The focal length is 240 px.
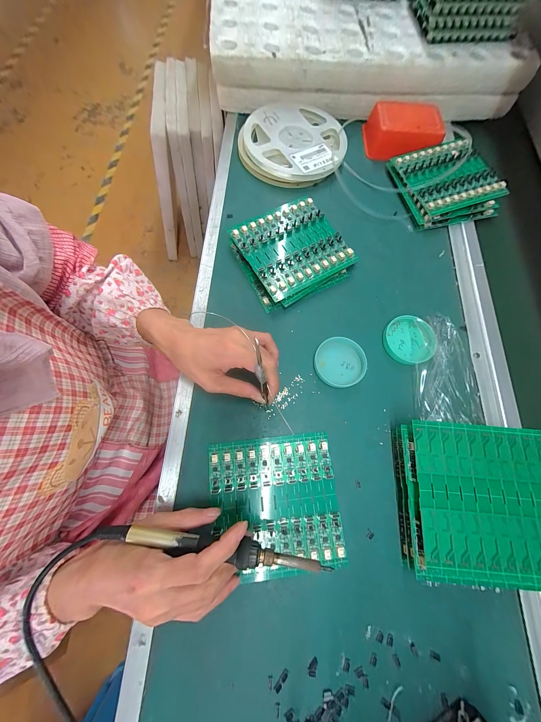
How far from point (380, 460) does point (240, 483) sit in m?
0.164

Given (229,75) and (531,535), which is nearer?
(531,535)

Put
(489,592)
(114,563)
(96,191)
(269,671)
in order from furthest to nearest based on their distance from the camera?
1. (96,191)
2. (489,592)
3. (269,671)
4. (114,563)

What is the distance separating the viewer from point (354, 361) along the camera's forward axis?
31.0 centimetres

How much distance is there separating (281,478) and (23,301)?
0.963ft

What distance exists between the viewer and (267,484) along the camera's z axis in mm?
262

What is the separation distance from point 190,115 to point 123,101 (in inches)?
58.83

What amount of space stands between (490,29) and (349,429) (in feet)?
2.398

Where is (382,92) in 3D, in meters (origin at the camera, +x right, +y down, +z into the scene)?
(0.200, -0.478, 0.423)

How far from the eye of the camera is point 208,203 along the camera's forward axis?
3.085ft

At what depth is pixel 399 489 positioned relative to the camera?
0.880 ft

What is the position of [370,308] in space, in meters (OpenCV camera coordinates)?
(0.143, -0.075, 0.340)

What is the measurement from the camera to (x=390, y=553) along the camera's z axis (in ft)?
0.829

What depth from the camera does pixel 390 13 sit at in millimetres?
446

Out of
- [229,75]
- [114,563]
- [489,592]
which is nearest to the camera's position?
[114,563]

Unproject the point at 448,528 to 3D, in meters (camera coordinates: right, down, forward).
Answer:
(0.170, 0.160, 0.226)

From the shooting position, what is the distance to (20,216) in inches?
8.71

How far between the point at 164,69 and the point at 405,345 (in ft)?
3.986

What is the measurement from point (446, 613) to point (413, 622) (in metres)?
0.038

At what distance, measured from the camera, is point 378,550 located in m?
0.253

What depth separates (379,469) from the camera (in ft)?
0.907

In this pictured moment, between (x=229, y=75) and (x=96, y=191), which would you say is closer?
(x=229, y=75)

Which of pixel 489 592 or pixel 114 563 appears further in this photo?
pixel 489 592
